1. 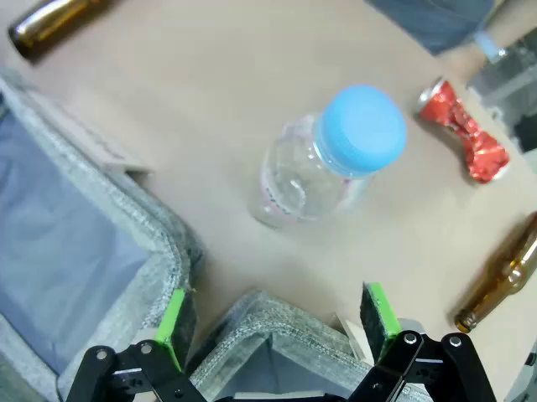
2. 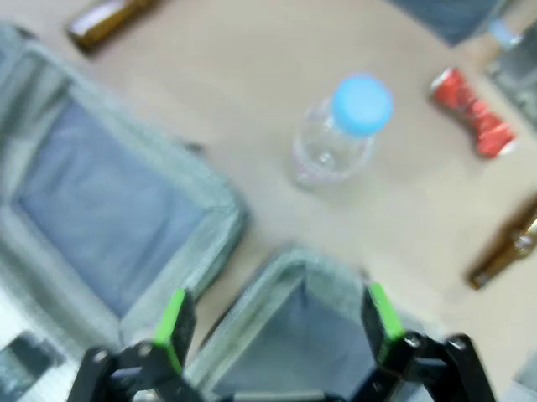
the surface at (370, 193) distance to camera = 317 millimeters
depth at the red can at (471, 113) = 289 millimeters
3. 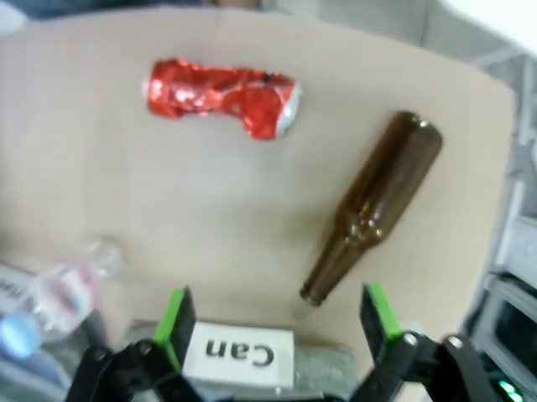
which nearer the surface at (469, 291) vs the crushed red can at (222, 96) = The crushed red can at (222, 96)
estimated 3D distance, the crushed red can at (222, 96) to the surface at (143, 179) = 125 millimeters
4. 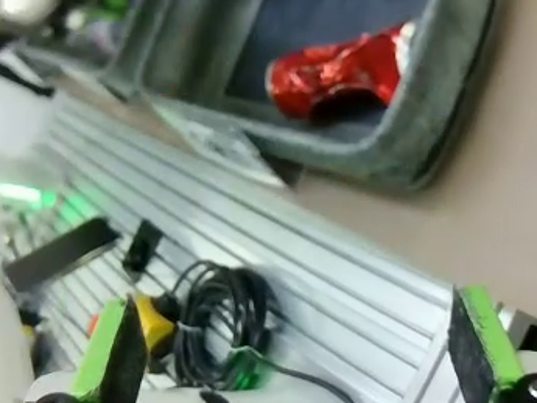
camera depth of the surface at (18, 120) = 1620 millimeters
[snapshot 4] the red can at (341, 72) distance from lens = 388 millimeters
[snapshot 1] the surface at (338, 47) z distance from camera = 302 millimeters
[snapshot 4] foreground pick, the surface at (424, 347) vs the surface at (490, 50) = The surface at (490, 50)
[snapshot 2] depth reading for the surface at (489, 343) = 298 millimeters
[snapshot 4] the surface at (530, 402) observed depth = 94 millimeters
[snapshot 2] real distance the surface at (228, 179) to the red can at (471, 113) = 291 millimeters
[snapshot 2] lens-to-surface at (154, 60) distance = 328 millimeters
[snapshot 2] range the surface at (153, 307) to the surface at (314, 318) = 165 millimeters
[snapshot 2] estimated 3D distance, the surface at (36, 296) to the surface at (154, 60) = 304 millimeters
